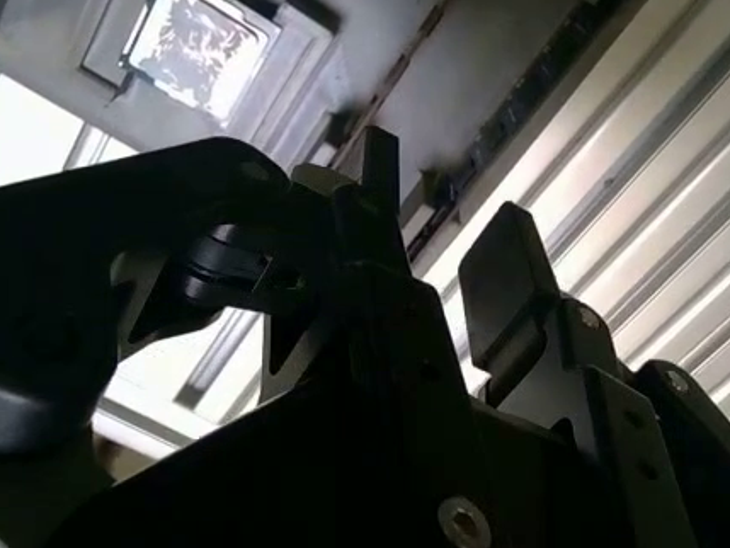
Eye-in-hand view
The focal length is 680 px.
Need depth of pixel (528, 455) from the camera.
Options: 8.4 cm | 41.9 cm | 24.5 cm | 14.4 cm
8.4 cm
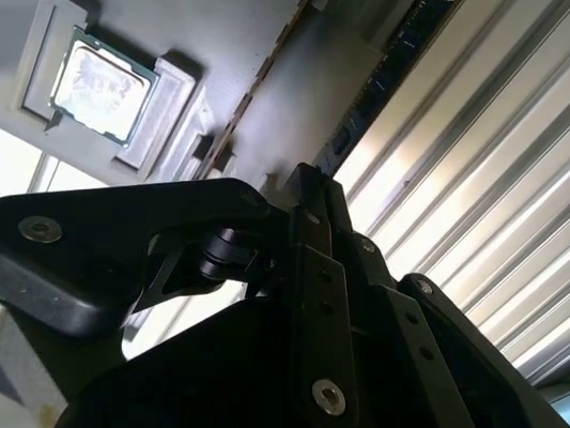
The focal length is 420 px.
Need depth of pixel (501, 219) from the camera.
Options: 5.4 cm | 10.9 cm | 22.0 cm | 2.7 cm
22.0 cm
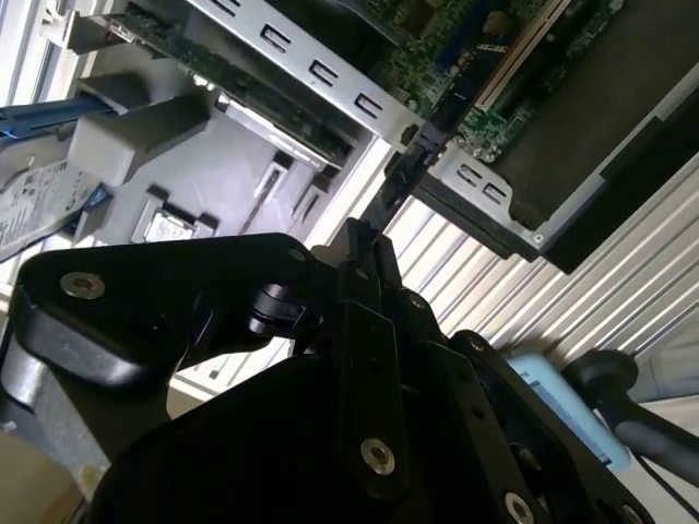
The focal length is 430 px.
Need depth of pixel (205, 251) from the camera.
Options: 9.5 cm | 5.7 cm | 15.6 cm | 3.5 cm
9.5 cm
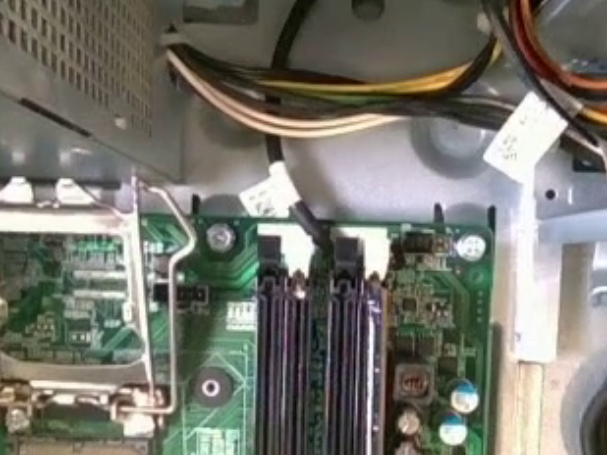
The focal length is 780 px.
Need depth of pixel (54, 38) from the camera.
Options: 12.6 cm | 21.2 cm
12.6 cm
